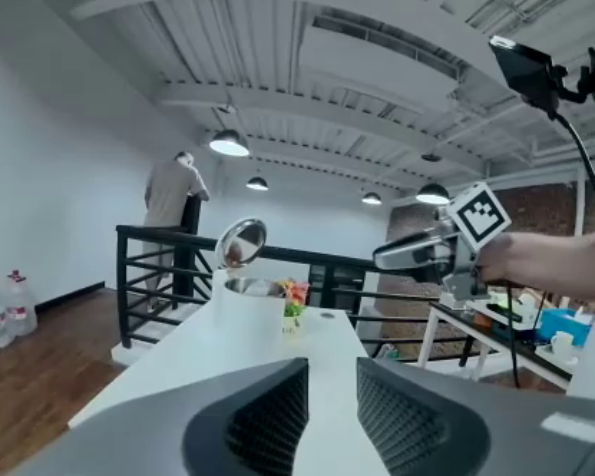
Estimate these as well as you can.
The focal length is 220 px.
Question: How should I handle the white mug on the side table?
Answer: Grip it gently and keep it upright in case there is liquid inside.

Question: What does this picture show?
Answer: A gripper's view of a white table with an open-lidded white container, with a second gripper on the right and a person by a dark railing in the background.

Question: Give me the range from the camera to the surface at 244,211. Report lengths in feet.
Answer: 17

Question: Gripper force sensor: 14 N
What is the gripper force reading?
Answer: The gripper force reading is 14 N.

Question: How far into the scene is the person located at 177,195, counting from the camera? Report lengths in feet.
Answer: 7

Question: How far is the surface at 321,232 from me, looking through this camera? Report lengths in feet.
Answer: 17

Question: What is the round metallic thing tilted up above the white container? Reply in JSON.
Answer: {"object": "lid"}

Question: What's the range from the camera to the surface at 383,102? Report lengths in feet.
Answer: 8

